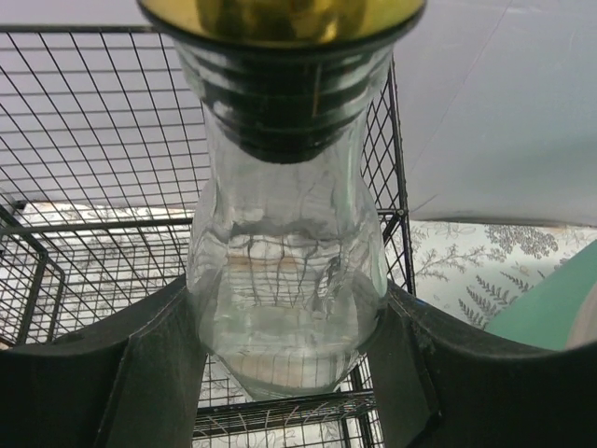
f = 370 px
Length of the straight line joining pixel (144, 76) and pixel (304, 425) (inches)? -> 11.2 inches or so.
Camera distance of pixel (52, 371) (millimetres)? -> The camera is 45 millimetres from pixel (52, 371).
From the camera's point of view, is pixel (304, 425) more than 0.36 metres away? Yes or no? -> No
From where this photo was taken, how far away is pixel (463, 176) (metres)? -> Roughly 0.348 metres from the viewpoint.
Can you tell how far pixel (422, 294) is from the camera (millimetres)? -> Pixel (422, 294) sits about 361 millimetres away.
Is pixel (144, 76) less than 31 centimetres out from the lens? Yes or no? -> Yes
